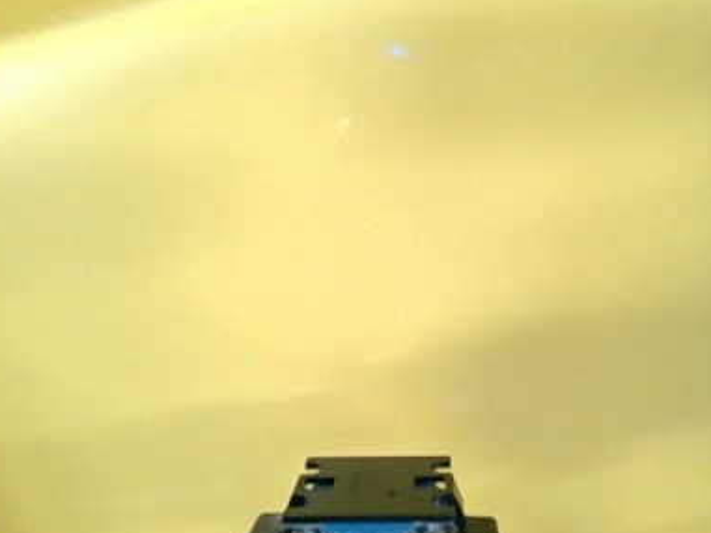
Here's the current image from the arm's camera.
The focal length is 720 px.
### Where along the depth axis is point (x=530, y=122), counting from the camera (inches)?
Approximately 7.8in.

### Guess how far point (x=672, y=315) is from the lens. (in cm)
About 21.3cm from the camera.

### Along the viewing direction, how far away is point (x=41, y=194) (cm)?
Depth: 21.4cm.

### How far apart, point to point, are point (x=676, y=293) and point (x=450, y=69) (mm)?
That's roughly 96mm.

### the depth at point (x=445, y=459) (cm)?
I'd estimate 16.1cm.

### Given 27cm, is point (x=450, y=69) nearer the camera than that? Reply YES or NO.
YES

